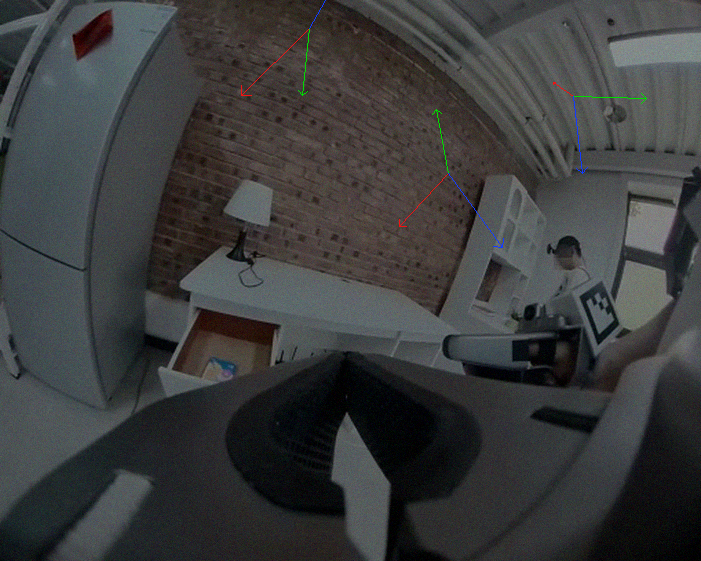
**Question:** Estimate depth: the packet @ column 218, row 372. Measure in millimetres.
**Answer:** 583

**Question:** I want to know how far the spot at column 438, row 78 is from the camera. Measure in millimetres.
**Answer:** 1139

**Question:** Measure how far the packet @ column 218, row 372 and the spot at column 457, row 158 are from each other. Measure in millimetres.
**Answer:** 2039

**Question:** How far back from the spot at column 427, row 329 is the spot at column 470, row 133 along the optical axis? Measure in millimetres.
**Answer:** 464

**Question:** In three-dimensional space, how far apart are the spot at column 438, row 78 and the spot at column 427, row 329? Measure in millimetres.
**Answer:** 1876

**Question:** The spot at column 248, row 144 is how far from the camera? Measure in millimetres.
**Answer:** 895

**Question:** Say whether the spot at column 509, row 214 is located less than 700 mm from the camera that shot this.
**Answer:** no

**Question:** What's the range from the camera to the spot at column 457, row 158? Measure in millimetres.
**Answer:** 1441

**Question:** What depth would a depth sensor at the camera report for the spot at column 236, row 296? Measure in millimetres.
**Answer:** 583

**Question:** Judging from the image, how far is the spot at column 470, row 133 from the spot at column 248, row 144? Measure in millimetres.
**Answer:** 1791

